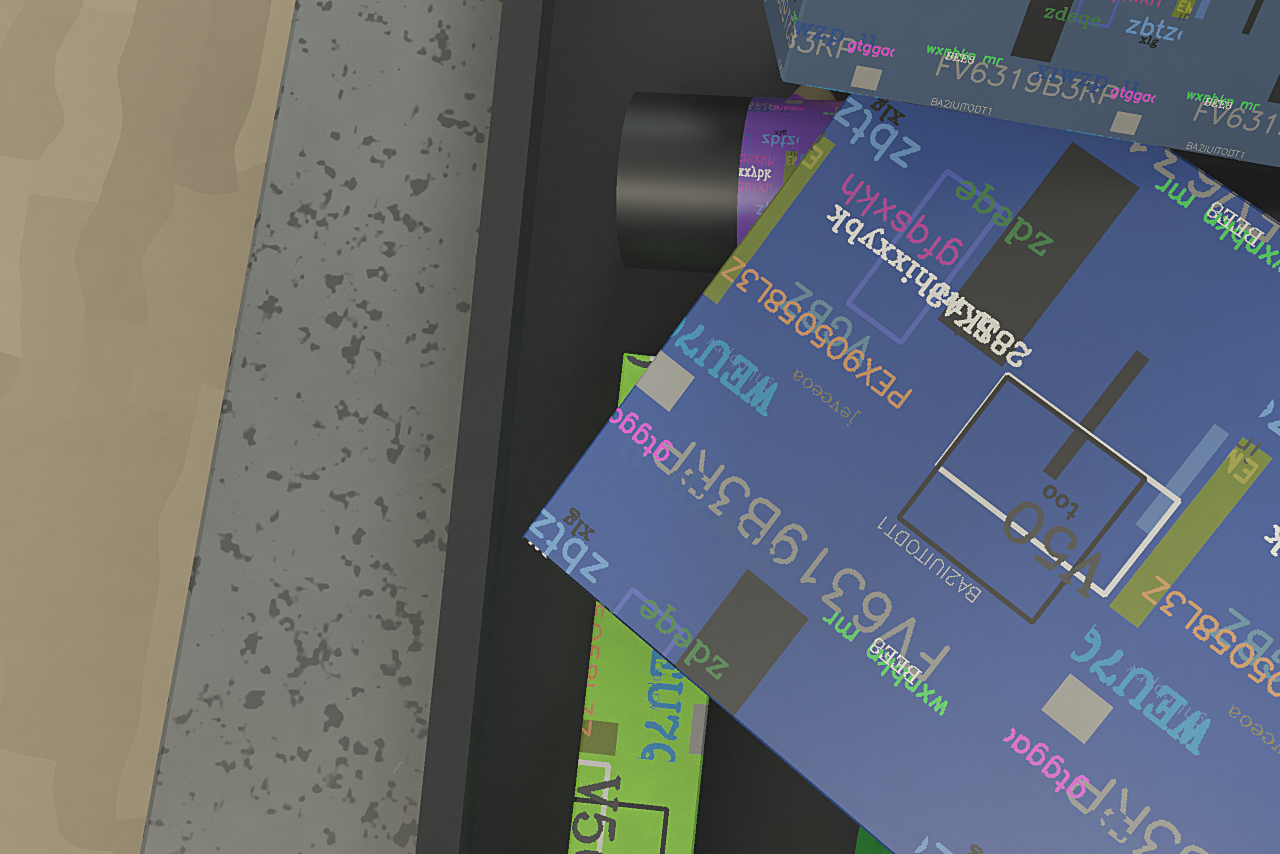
Which is closest to the camera between point x=259, y=386 and point x=912, y=511?
Point x=912, y=511

farther from camera: point x=87, y=222 than point x=1049, y=250? Write 1 for yes and 0 for no.
1

I'm checking: point x=1114, y=680 further than 71 centimeters from the camera? Write 1 for yes and 0 for no.
0

For the log: distance between point x=259, y=386 and point x=731, y=422? Answer in centimeters.
20.1 centimeters

